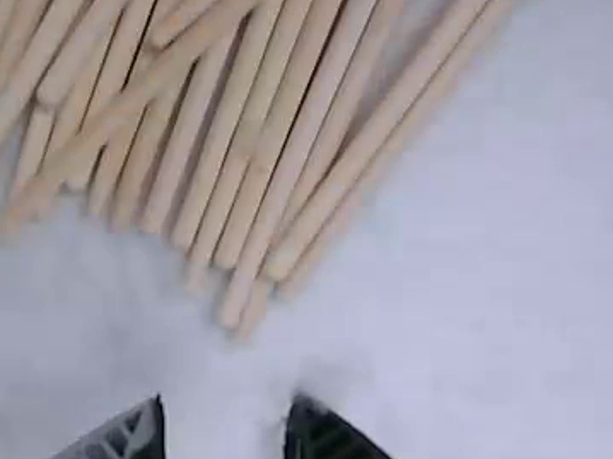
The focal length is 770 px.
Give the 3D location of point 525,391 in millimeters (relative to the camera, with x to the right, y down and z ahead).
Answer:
(51, 38, 187)

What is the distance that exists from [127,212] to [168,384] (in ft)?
0.15

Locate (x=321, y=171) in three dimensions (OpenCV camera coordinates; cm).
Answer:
(0.3, -1.3, 17.3)

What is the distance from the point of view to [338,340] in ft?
0.60

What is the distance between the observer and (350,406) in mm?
189

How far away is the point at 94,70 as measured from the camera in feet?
0.54

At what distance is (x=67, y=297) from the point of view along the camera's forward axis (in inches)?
7.18

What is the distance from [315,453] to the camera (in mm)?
117

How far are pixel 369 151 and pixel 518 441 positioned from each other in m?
0.08

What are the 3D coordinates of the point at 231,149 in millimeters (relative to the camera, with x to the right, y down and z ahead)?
(-17, -18, 171)

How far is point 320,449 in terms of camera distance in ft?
0.39

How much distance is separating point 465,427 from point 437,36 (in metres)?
0.09

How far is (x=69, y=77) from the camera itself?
0.544 feet

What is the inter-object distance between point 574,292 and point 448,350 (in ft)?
0.10

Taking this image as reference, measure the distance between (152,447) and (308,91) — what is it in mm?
87

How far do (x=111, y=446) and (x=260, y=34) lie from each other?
92 mm

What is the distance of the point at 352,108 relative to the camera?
0.17 metres

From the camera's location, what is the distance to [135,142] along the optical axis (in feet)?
0.56
